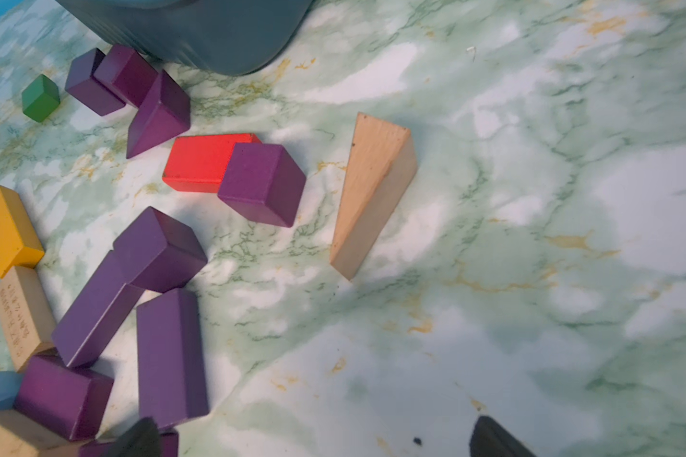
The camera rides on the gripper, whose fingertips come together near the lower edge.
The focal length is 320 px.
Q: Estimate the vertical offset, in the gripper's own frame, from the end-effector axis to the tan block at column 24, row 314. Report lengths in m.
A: Shift 0.038 metres down.
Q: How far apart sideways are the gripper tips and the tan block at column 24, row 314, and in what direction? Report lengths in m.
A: About 0.184 metres to the left, I think.
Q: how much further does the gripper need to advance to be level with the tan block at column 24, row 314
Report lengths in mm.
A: Around 104 millimetres to go.
